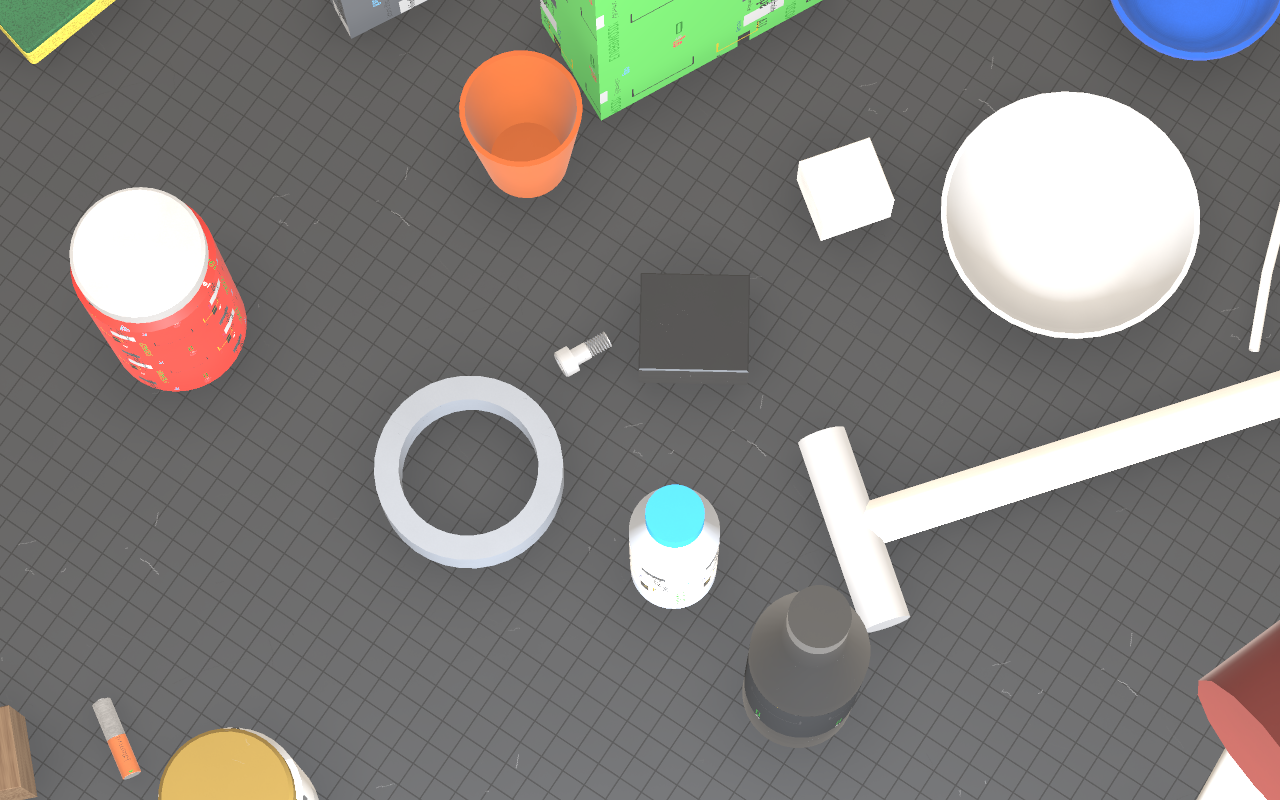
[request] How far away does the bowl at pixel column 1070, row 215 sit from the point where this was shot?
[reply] The bowl at pixel column 1070, row 215 sits 1.72m from the camera.
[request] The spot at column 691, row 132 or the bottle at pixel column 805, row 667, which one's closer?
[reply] Between the bottle at pixel column 805, row 667 and the spot at column 691, row 132, the one more in the foreground is the bottle at pixel column 805, row 667.
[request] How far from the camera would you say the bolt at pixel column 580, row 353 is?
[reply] The bolt at pixel column 580, row 353 is at a depth of 1.69m.
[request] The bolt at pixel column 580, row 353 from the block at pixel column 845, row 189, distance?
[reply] The actual distance between the bolt at pixel column 580, row 353 and the block at pixel column 845, row 189 is close to 0.17m.
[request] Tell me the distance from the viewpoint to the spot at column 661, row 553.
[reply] The camera is separated from the spot at column 661, row 553 by 1.56m.
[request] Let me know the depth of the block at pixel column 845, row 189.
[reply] The block at pixel column 845, row 189 lies at roughly 1.69m from the camera.
